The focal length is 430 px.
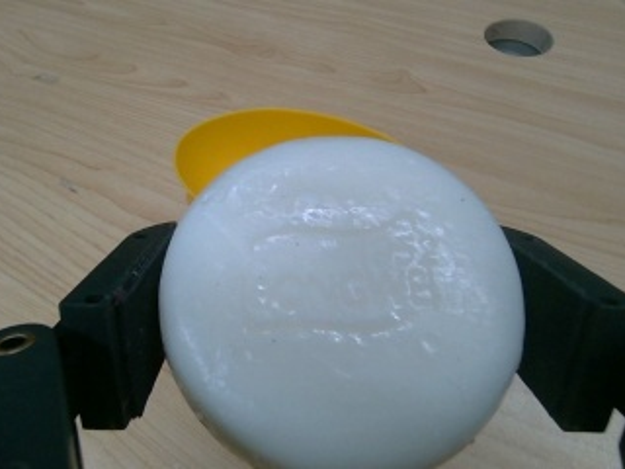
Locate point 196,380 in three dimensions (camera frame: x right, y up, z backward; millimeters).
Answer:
(-19, -23, -67)

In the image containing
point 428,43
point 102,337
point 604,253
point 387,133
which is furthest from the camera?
point 428,43

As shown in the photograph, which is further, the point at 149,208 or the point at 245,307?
the point at 149,208

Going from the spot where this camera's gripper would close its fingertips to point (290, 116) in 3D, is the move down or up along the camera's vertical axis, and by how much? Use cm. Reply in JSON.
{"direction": "up", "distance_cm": 6.5}

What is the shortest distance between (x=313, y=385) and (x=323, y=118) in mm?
161

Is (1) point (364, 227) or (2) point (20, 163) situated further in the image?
(2) point (20, 163)

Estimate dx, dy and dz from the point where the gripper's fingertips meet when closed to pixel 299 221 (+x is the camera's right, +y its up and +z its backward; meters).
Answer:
(-0.006, 0.009, 0.038)

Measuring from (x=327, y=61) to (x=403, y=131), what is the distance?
0.305 feet

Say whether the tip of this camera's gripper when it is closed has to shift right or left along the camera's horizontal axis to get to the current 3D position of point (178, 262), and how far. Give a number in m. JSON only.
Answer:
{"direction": "left", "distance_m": 0.027}

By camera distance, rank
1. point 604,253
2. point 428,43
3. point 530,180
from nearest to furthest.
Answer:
point 604,253
point 530,180
point 428,43

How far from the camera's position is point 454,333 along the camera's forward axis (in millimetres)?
69

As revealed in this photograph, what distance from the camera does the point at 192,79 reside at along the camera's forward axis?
0.319m

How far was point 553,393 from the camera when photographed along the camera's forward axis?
7.6 centimetres

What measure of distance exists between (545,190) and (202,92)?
0.238 metres

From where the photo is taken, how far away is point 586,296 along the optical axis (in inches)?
2.77

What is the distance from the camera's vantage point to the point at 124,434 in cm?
18.2

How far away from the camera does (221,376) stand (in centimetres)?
6.6

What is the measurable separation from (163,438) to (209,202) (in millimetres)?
146

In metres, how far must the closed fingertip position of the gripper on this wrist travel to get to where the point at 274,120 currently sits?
0.121

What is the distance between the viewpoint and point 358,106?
0.295m

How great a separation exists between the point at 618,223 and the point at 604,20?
0.204 metres

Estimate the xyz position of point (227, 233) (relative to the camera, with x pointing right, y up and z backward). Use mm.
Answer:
(-15, 0, -75)

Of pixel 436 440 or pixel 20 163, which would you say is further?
pixel 20 163

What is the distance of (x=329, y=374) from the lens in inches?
2.58

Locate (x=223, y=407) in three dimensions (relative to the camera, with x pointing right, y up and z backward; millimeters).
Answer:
(-14, -27, -65)

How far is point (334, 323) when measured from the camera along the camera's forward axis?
0.068m

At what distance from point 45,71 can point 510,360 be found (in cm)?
39.1
